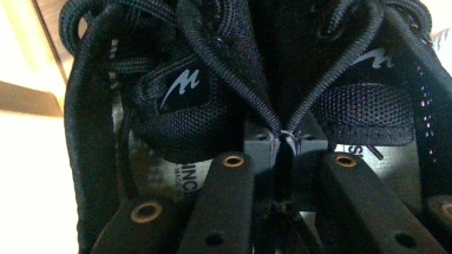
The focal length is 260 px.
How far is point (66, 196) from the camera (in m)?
0.18
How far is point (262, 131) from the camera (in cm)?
8.3
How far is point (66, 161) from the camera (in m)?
0.18
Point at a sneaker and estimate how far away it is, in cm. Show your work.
Position in the image: (356, 72)
Edge pixels: (280, 119), (445, 73)
Span in pixels = sqrt((445 - 280)^2 + (119 - 73)^2) = 171 px
True span: about 5.6 cm
Distance = focal length * true span / span in pixels = 260 * 5.6 / 171 = 8.5 cm
